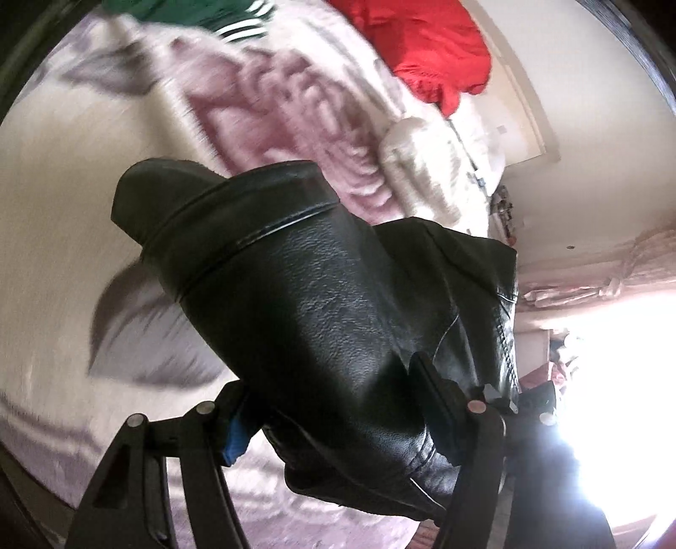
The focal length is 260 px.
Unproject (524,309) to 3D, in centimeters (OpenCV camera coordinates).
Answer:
(104.2, 13.5, 117.4)

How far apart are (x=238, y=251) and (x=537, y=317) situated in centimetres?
152.6

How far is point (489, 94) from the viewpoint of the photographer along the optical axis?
886 mm

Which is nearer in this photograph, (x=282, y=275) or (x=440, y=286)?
(x=282, y=275)

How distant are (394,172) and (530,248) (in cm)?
168.7

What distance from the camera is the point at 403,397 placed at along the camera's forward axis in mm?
104

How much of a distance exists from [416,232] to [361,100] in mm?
459

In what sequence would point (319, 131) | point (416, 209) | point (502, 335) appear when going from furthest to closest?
point (416, 209)
point (319, 131)
point (502, 335)

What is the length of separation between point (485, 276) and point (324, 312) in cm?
11.9

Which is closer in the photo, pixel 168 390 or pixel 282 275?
pixel 282 275

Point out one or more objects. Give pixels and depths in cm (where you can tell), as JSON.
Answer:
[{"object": "black leather jacket", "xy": [320, 304], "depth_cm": 9.6}, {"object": "fleece blanket", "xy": [63, 236]}]

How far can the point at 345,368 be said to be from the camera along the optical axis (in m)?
0.095

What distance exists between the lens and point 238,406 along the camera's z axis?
0.270 ft

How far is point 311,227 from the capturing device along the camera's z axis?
0.097 metres

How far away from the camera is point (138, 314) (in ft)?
0.500

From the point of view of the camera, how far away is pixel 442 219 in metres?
0.455

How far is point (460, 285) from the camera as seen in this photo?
153mm

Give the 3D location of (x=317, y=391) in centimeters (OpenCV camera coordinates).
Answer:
(-0.8, 4.0, 9.1)
